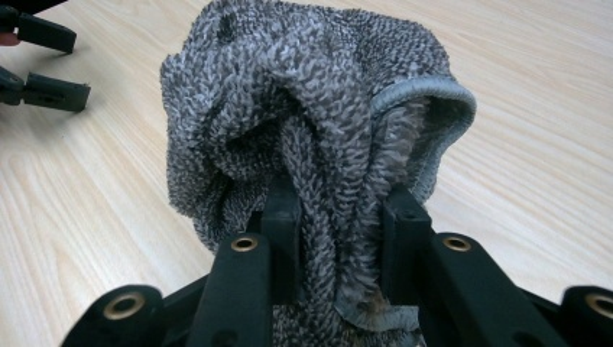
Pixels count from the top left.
The depth of the grey cloth located at <302, 123> is 0.079 m.
The depth of point <139, 276> is 0.186 m.
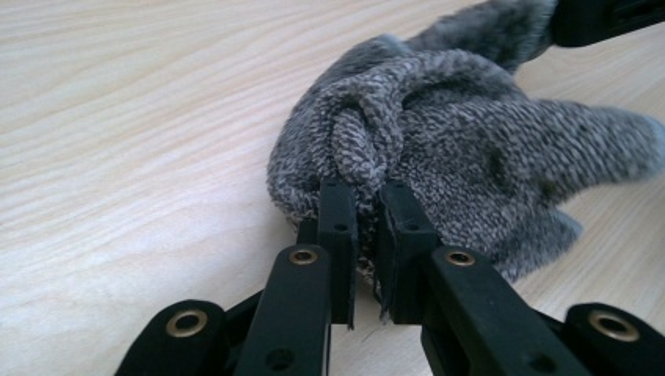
The depth of point <152, 240> is 0.140 m.
The depth of point <615, 207> is 0.199 m.
